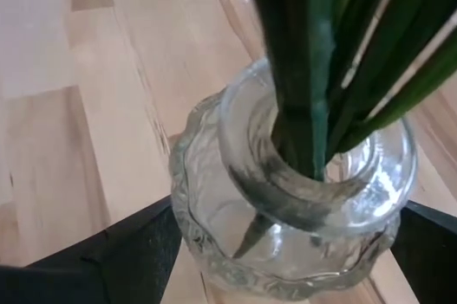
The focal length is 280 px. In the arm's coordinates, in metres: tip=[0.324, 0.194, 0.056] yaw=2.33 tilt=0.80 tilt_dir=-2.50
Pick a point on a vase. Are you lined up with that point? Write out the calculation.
Vase: pixel (333, 216)
Going straight down, the gripper lands at: (287, 202)
Gap right in the picture: about 0.003 m
Gap up in the picture: about -0.014 m
Picture right, in the arm's axes = (cos(yaw), sin(yaw)) = (cos(2.33), sin(2.33)) = (-0.688, 0.725)
Picture up, in the arm's axes = (-sin(yaw), cos(yaw)) = (-0.725, -0.688)
Move = gap right * picture right + gap up * picture up = 0.003 * (-0.688, 0.725) + (-0.014) * (-0.725, -0.688) = (0.008, 0.012) m
Goal = tip + move = (0.324, 0.194) + (0.008, 0.012) = (0.332, 0.206) m
Length of the move = sqrt(0.008^2 + 0.012^2) = 0.014 m
Lined up (within 0.02 m)? 0.014 < 0.02, so yes
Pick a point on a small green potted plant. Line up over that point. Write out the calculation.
Small green potted plant: pixel (296, 207)
Going straight down, the gripper lands at: (287, 202)
Gap right in the picture: about -0.007 m, ignoring height (the point only appears right of the landing spot because of the viewpoint)
Gap up in the picture: about -0.011 m
Picture right, in the arm's axes = (cos(yaw), sin(yaw)) = (cos(2.33), sin(2.33)) = (-0.688, 0.725)
Picture up, in the arm's axes = (-sin(yaw), cos(yaw)) = (-0.725, -0.688)
Move = gap right * picture right + gap up * picture up = -0.007 * (-0.688, 0.725) + (-0.011) * (-0.725, -0.688) = (0.013, 0.002) m
Goal = tip + move = (0.324, 0.194) + (0.013, 0.002) = (0.337, 0.196) m
Length of the move = sqrt(0.013^2 + 0.002^2) = 0.013 m
Lined up before moving (within 0.02 m)? 0.013 < 0.02, so yes
